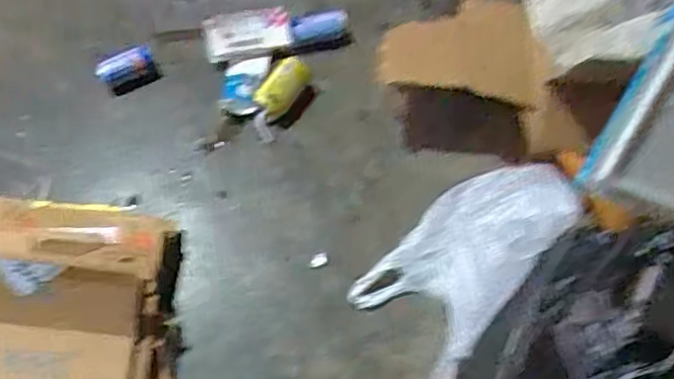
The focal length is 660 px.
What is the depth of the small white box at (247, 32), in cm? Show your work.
Edge pixels: (204, 42), (290, 26)
True span ≈ 16.9 cm
Span in the image = √((290 - 204)² + (42 - 26)²) = 87 px
Depth = focal length × true span / span in the image = 660 × 16.9 / 87 = 128.2 cm
